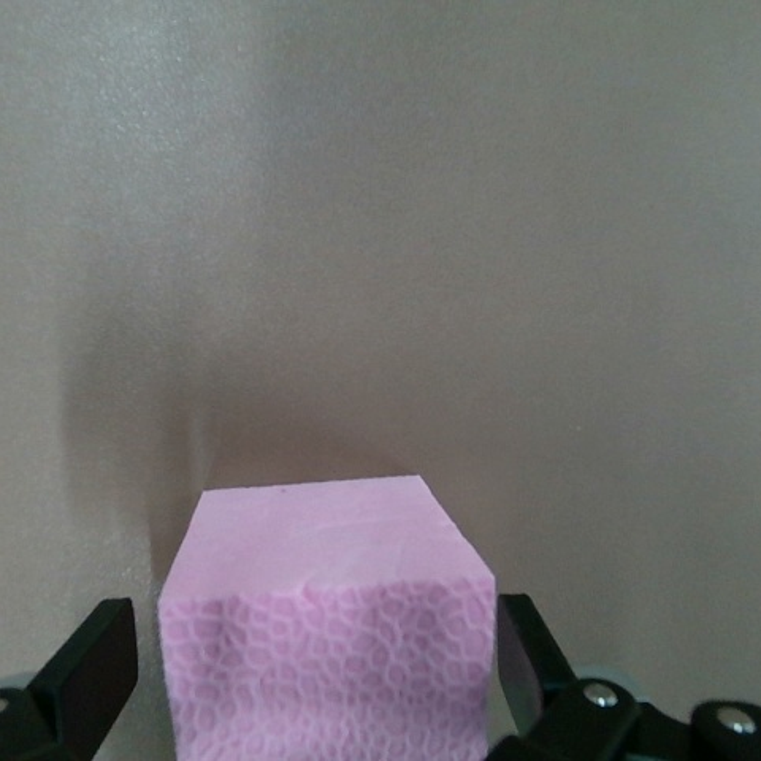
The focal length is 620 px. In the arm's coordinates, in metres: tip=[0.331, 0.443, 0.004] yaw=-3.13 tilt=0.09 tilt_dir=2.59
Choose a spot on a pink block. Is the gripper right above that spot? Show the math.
Pink block: pixel (327, 609)
Where the gripper would land: (316, 606)
Offset right in the image ~ 0.001 m
Offset up in the image ~ 0.029 m
Image right, in the arm's axes = (cos(yaw), sin(yaw)) = (cos(-3.13), sin(-3.13)) = (-1.000, -0.012)
Image up, in the arm's axes = (-sin(yaw), cos(yaw)) = (0.012, -1.000)
Move = offset right * image right + offset up * image up = 0.001 * (-1.000, -0.012) + 0.029 * (0.012, -1.000) = (-0.001, -0.029) m
Goal = tip + move = (0.331, 0.443) + (-0.001, -0.029) = (0.330, 0.414) m
Distance to move = sqrt((-0.001)**2 + (-0.029)**2) = 0.029 m
Lined up (within 0.02 m)? 0.029 >= 0.02, so no
